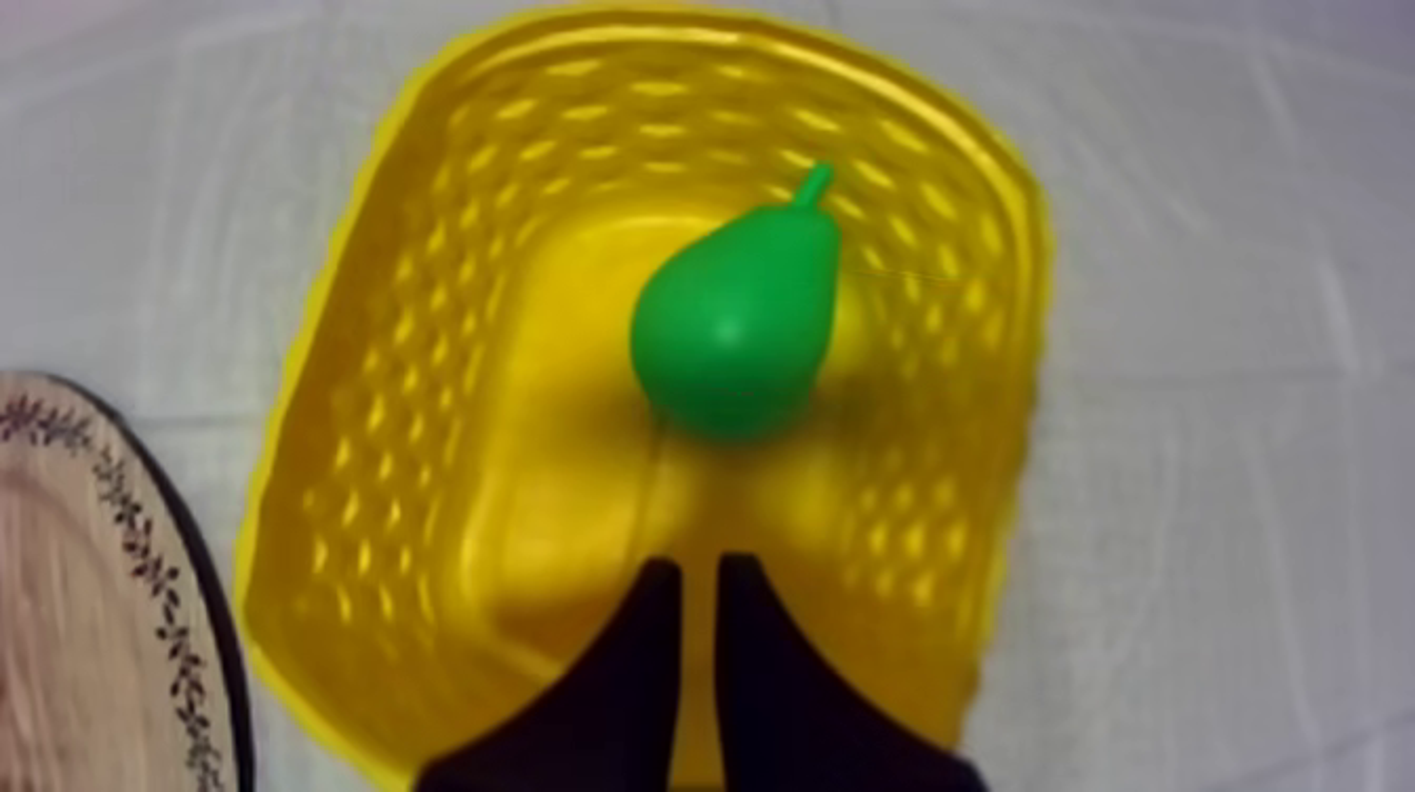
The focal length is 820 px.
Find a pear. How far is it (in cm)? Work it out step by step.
Location: (740, 327)
Edges: (646, 393), (839, 271)
Apparent size = sqrt((839 - 646)^2 + (393 - 271)^2) = 228 px
Physical size ≈ 7.1 cm
Distance from the camera = focal length * physical size / apparent size = 820 * 7.1 / 228 = 25.5 cm
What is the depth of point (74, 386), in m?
0.28
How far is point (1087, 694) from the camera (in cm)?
27.6
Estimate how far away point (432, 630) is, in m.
0.25
